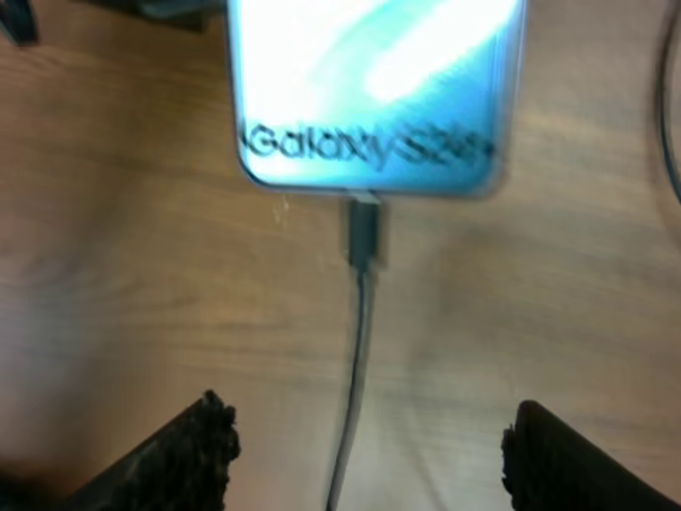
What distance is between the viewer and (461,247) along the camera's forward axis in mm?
284

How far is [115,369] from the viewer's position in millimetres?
378

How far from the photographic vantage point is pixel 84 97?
358 millimetres

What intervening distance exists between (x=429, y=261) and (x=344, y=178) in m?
0.175

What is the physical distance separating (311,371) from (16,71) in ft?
1.064

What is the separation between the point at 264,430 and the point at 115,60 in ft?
0.956

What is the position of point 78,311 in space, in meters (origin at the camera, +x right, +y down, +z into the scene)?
(-0.207, 0.045, 0.382)

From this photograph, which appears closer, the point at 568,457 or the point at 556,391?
the point at 568,457

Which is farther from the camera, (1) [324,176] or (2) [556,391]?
(2) [556,391]

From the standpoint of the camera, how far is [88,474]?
400 mm

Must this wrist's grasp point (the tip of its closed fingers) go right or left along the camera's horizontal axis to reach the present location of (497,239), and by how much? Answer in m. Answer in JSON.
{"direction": "right", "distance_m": 0.089}

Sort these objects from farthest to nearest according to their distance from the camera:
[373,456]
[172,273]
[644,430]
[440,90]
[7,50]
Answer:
[7,50], [172,273], [373,456], [644,430], [440,90]

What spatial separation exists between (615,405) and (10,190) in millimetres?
471

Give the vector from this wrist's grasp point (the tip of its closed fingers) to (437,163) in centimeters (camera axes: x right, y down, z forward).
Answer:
(1.8, -5.9, 2.6)

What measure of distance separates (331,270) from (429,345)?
0.082m

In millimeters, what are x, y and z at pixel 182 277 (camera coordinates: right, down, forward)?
(-115, 16, 349)

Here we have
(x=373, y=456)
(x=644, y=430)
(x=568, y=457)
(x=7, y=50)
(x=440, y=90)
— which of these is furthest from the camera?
(x=7, y=50)

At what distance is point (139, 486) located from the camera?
6.3cm

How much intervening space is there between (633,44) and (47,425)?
0.513 metres

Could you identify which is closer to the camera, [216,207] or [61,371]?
[216,207]

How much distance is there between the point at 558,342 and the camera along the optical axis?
27.2 cm

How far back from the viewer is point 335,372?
1.051 ft

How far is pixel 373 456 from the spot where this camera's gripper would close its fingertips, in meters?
0.248

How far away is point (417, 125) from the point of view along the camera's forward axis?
0.390 ft

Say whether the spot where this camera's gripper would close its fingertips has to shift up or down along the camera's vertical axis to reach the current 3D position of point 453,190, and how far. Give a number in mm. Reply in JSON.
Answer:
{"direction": "up", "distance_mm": 52}

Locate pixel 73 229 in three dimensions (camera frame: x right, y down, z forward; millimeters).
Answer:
(-208, -21, 375)

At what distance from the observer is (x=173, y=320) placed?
356 mm
